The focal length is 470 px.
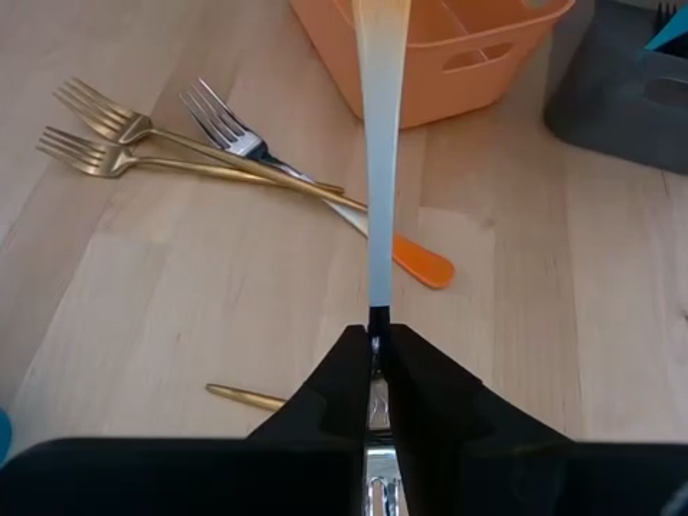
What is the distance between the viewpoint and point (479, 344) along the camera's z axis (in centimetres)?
25.1

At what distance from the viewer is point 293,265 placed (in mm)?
266

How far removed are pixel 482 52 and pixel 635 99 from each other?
96mm

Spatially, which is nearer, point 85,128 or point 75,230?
point 75,230

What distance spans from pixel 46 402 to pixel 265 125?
20.8cm

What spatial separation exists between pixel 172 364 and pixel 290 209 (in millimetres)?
112

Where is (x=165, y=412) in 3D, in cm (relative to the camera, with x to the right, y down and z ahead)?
(-8.7, 7.5, 22.2)

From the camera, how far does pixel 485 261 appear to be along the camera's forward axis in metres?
0.276

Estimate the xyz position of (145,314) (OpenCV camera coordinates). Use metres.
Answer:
(-0.107, 0.031, 0.246)

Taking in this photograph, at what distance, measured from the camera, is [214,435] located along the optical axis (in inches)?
8.64

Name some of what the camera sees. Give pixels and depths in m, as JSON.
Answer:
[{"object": "orange-handled fork", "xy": [420, 261], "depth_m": 0.270}, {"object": "orange bin", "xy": [442, 65], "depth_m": 0.268}]

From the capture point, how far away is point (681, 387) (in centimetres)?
24.9

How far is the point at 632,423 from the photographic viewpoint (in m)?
0.237

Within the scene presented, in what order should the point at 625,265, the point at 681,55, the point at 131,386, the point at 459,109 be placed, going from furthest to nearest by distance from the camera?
the point at 681,55, the point at 459,109, the point at 625,265, the point at 131,386

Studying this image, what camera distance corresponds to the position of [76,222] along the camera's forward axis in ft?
0.885

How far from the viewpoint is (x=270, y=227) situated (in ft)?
0.911

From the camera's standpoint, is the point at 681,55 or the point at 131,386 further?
the point at 681,55

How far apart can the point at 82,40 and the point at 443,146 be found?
0.280 metres
